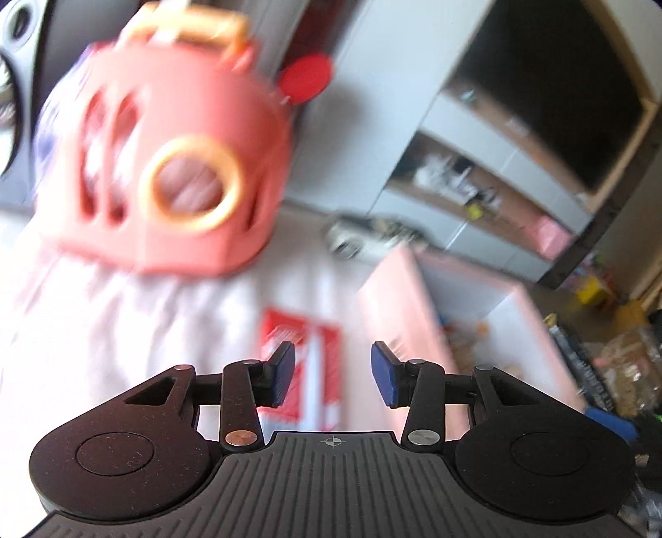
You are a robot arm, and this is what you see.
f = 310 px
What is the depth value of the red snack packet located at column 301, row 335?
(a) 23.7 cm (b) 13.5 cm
a
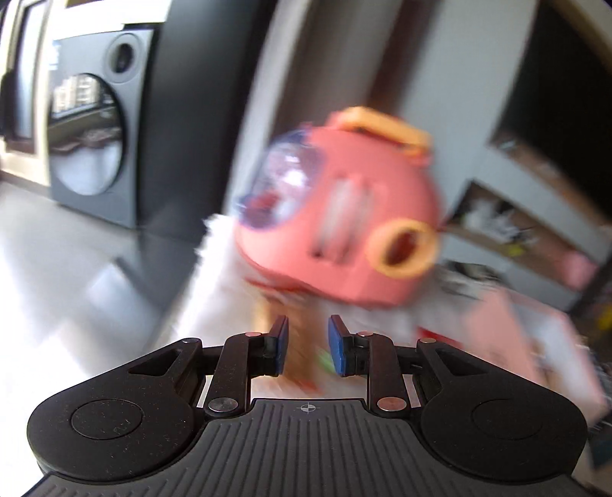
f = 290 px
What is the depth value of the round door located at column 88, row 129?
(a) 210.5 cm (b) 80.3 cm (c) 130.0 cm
b
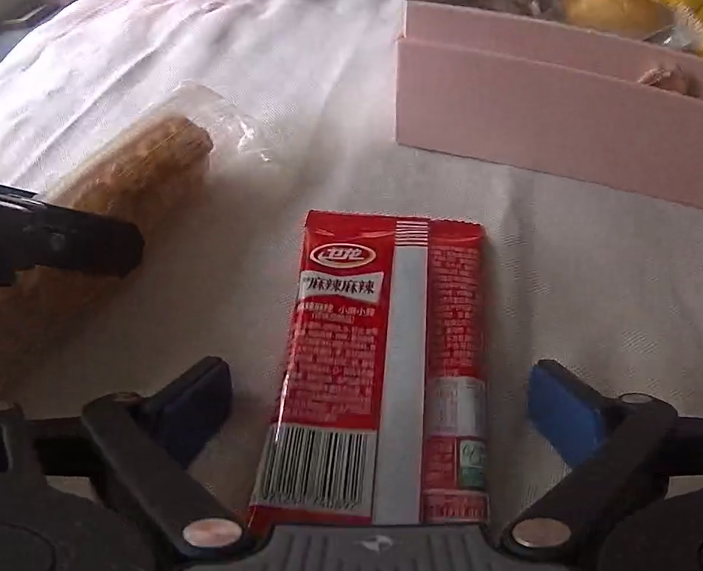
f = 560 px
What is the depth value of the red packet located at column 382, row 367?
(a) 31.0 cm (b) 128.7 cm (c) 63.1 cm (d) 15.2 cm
d
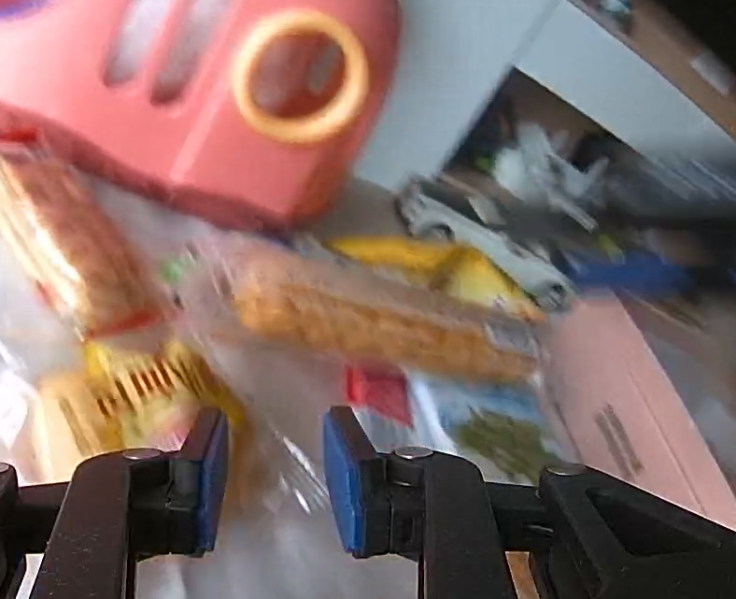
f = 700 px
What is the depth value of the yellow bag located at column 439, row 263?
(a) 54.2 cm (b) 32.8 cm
b
